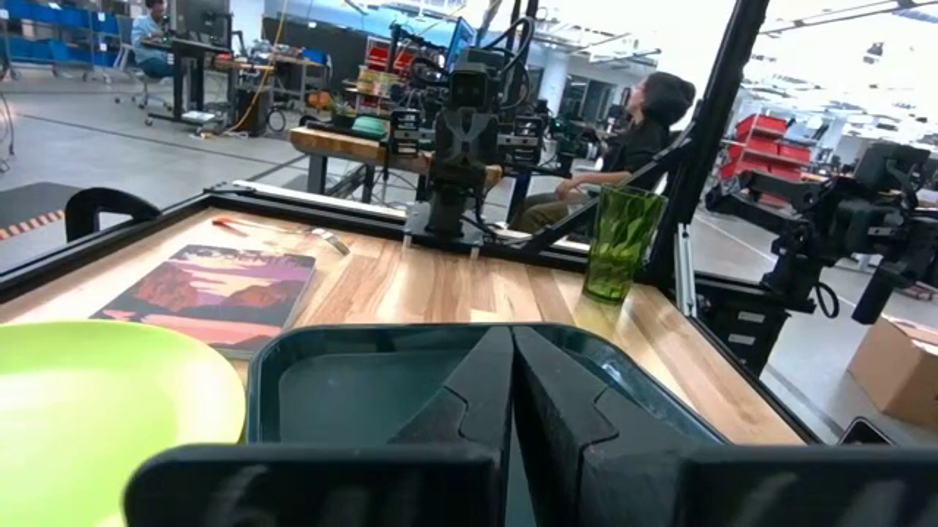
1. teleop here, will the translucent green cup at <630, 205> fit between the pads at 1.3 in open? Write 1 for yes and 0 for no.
0
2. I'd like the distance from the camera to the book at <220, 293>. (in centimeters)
Somewhere near 47.7 cm.
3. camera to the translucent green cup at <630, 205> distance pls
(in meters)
It's roughly 0.646 m from the lens.
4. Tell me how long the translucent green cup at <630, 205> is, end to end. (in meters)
Approximately 0.164 m.
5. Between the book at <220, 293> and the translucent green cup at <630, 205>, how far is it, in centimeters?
Roughly 51.2 cm.
